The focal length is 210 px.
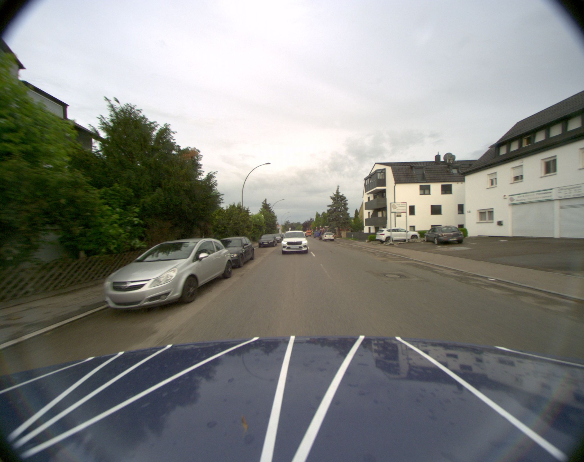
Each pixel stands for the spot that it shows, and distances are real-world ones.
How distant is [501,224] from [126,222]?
27247mm

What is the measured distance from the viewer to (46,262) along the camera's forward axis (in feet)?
22.3

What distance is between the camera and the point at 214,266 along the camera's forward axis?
601 cm

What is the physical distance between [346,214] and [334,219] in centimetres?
344

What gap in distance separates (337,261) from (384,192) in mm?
25517

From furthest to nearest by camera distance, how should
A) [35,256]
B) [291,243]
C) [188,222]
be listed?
[291,243] > [188,222] > [35,256]

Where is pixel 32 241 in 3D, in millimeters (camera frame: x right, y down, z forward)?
(-6309, 200, 4960)

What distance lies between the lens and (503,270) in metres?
7.98

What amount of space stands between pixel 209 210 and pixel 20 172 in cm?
680

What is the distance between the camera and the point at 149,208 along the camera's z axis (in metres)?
8.68

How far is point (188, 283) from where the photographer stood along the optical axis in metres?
4.92

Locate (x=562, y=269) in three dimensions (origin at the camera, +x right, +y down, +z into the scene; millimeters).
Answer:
(9693, 1318, 7384)

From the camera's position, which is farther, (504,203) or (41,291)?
(504,203)

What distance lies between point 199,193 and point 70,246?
4.94 m

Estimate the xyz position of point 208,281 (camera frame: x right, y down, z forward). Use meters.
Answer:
(-2.34, 1.34, 5.67)

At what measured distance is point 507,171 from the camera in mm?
17917

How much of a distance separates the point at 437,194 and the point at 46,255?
35.8 metres

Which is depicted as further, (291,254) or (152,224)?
(291,254)

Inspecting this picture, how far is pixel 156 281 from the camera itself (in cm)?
413

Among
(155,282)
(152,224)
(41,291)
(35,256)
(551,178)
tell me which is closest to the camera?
(155,282)

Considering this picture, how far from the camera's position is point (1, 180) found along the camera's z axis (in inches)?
163

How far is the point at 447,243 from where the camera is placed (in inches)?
620

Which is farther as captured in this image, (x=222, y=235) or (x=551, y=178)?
(x=222, y=235)
